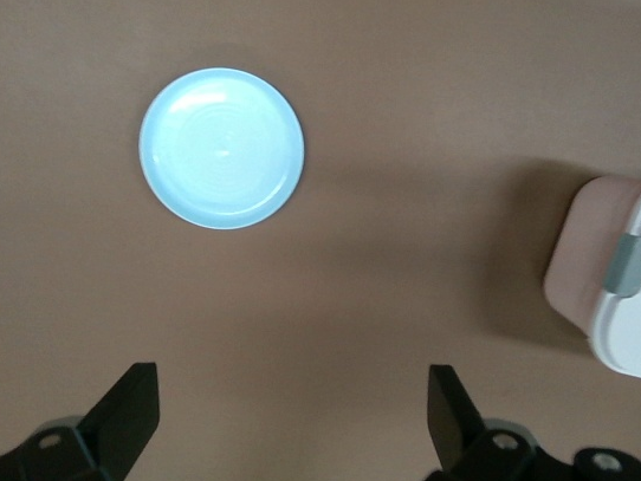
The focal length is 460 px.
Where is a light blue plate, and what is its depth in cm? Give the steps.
Position in the image: (221, 147)
Edge pixels: (140, 148), (303, 148)
Size in pixels = 303 − 140 = 163 px
Physical size ≈ 18.6 cm
Distance from the camera = focal length × physical size / size in pixels = 460 × 18.6 / 163 = 52.5 cm
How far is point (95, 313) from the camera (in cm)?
56.7
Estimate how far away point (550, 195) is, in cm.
61.7
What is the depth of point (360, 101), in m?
0.557
